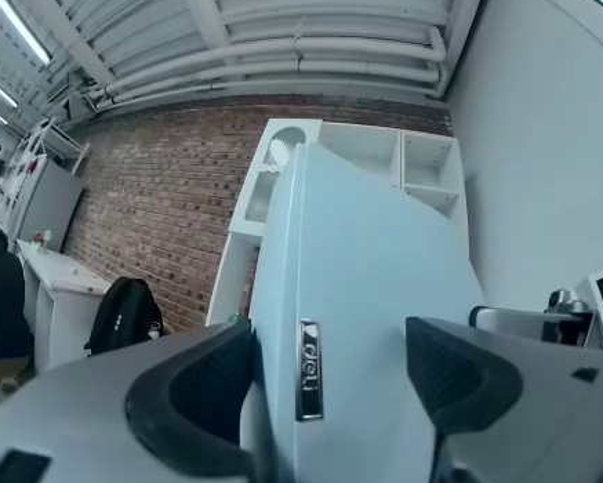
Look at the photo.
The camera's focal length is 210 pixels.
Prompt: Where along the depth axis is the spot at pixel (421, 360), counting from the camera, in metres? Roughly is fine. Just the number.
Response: 0.07

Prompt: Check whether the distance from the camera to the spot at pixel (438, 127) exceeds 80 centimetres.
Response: yes

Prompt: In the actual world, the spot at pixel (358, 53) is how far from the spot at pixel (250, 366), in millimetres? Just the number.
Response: 1687

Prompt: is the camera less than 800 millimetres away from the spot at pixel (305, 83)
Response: no

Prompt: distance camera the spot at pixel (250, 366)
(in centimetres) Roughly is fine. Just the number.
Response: 9

